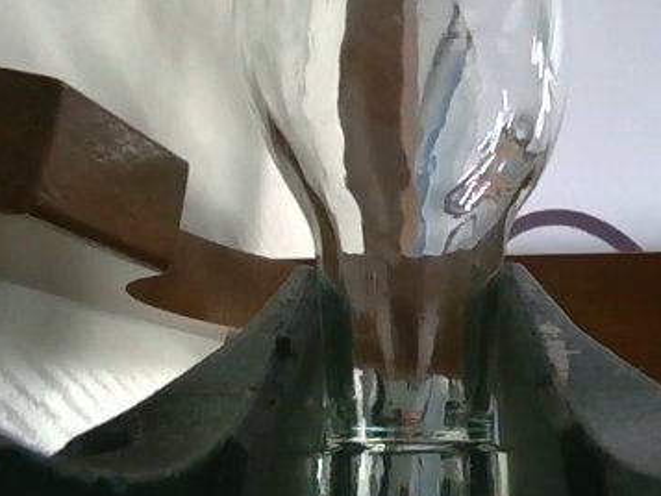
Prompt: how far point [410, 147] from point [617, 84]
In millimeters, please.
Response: 397 millimeters

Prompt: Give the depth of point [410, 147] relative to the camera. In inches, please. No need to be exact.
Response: 5 inches

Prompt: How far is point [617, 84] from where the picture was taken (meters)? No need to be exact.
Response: 0.47 meters

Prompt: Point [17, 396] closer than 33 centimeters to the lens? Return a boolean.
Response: True

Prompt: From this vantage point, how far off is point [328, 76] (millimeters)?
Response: 117 millimeters

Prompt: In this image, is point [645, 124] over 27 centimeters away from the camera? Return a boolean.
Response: True

